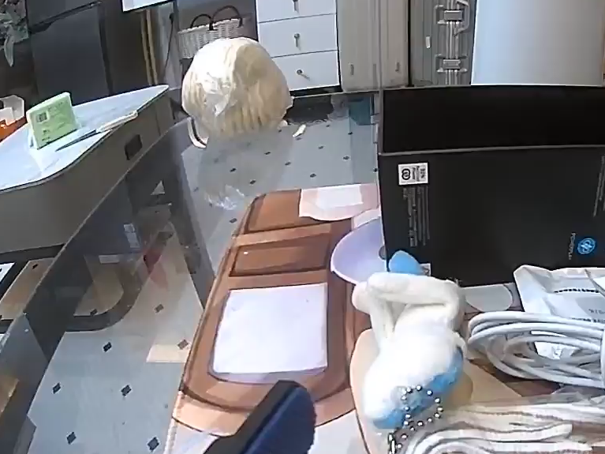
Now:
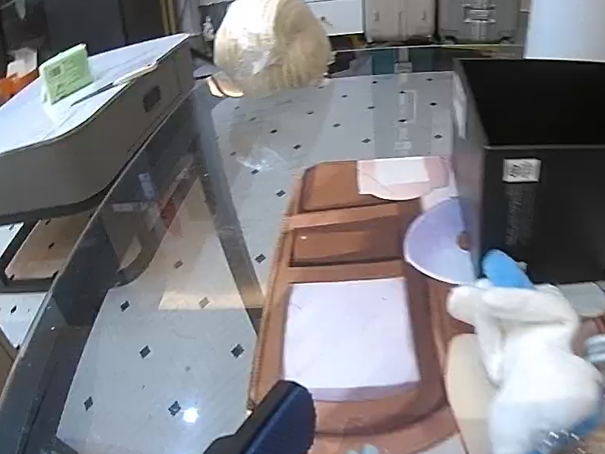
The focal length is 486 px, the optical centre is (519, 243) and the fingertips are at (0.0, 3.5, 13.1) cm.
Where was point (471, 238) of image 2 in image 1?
[387, 246]
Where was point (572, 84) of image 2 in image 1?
[489, 107]
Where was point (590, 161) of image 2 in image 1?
[479, 162]
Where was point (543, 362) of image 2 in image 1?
[413, 332]
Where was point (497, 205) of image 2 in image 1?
[398, 209]
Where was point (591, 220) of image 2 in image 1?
[491, 221]
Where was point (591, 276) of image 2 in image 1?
[500, 278]
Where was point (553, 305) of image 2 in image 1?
[434, 288]
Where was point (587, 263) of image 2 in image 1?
[493, 265]
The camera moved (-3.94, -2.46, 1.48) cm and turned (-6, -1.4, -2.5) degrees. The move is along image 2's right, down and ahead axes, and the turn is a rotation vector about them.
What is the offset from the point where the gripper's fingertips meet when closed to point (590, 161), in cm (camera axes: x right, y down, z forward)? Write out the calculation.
In image 1: (479, 162)
Lens distortion: small
With the camera's turn undone = (479, 162) rotated by (6, 1.4, 2.5) degrees = (495, 107)
Disparity in x = 495 − 590 = -95 px
Pixels from centre = 495 − 519 = -24 px
Depth = (focal length × move right − pixels from centre × move ahead) ÷ disparity = (486 × (-3.94) − (-24) × 1.48) ÷ (-95) = (-1914.84 − (-35.52)) ÷ (-95) = -1879.32 ÷ (-95) = 19.8 cm
Right of the camera = (x − centre x) × depth ÷ focal length = (590 − 519) × 19.8 ÷ 486 = 2.9 cm
Down from the camera = (y − centre y) × depth ÷ focal length = (161 − 243) × 19.8 ÷ 486 = -3.3 cm
Offset = (right, down, depth) − fingertips = (2.9, -3.3, 19.8) − (0.0, 3.5, 13.1) = (2.9, -6.8, 6.7) cm
Between the fingers? no
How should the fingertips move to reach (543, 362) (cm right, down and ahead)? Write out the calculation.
In image 1: (413, 332)
Lens distortion: small
With the camera's turn undone = (413, 332) rotated by (6, 1.4, 2.5) degrees = (424, 276)
Disparity in x = 424 − 543 = -119 px
Pixels from centre = 424 − 519 = -95 px
Depth = (focal length × move right − pixels from centre × move ahead) ÷ disparity = (486 × (-3.94) − (-95) × 1.48) ÷ (-119) = (-1914.84 − (-140.6)) ÷ (-119) = -1774.24 ÷ (-119) = 14.9 cm
Right of the camera = (x − centre x) × depth ÷ focal length = (543 − 519) × 14.9 ÷ 486 = 0.7 cm
Down from the camera = (y − centre y) × depth ÷ focal length = (362 − 243) × 14.9 ÷ 486 = 3.6 cm
Offset = (right, down, depth) − fingertips = (0.7, 3.6, 14.9) − (0.0, 3.5, 13.1) = (0.7, 0.1, 1.8) cm
Between the fingers? no
